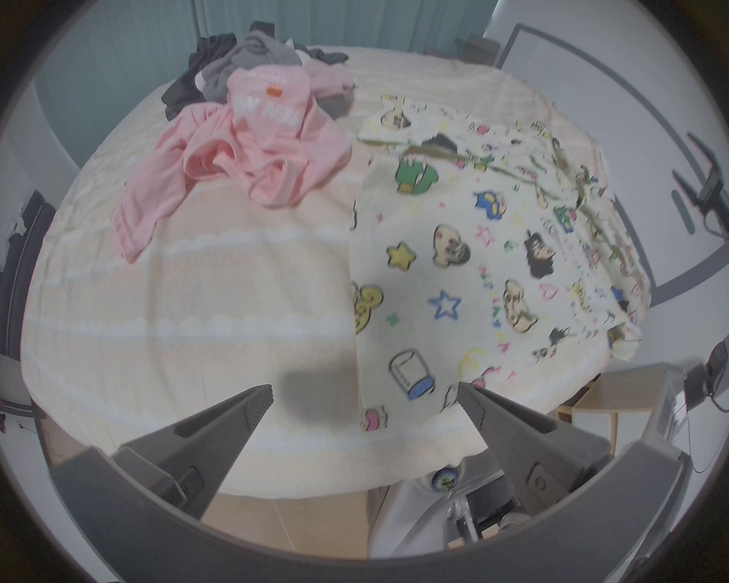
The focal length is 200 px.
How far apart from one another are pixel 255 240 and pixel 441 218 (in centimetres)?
16.8

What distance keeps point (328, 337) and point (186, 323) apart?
114 mm

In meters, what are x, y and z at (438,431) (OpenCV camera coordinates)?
(0.055, 0.103, 0.119)

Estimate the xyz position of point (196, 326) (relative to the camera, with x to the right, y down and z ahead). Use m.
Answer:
(-0.126, 0.027, 0.119)

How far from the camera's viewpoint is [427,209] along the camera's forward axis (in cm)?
17.5

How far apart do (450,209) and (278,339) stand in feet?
0.634

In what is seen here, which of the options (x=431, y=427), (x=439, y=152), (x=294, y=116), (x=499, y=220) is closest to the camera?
(x=431, y=427)

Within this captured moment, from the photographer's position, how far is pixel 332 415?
0.377 feet

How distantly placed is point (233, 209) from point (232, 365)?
0.138 meters

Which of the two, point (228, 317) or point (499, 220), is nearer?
point (228, 317)

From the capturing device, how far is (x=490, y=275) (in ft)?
0.509

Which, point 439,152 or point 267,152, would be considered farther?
point 439,152

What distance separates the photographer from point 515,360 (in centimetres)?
13.9

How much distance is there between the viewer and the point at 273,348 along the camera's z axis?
0.404 feet

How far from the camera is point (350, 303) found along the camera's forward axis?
139 mm

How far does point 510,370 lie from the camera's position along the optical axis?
0.137 meters

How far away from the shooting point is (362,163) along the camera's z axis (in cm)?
18.9

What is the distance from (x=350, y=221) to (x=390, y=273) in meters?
0.057

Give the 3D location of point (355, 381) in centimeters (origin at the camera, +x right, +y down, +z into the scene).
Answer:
(-0.5, 6.0, 12.3)

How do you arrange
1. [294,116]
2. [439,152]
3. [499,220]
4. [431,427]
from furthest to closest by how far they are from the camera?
1. [439,152]
2. [499,220]
3. [294,116]
4. [431,427]

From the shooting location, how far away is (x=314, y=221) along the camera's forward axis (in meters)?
0.158

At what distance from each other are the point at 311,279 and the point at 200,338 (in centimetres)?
9.7

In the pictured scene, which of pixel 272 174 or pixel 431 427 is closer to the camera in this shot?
pixel 431 427
